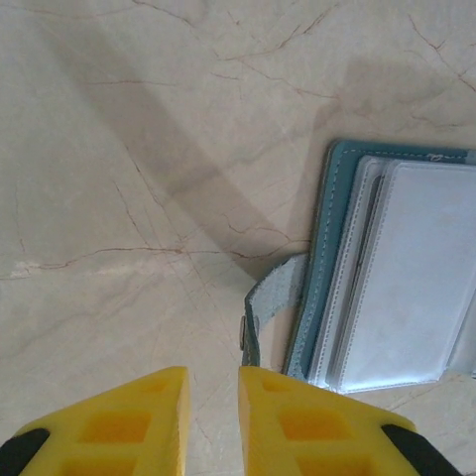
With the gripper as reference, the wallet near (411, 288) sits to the right.
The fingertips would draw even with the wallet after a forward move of six centimetres.
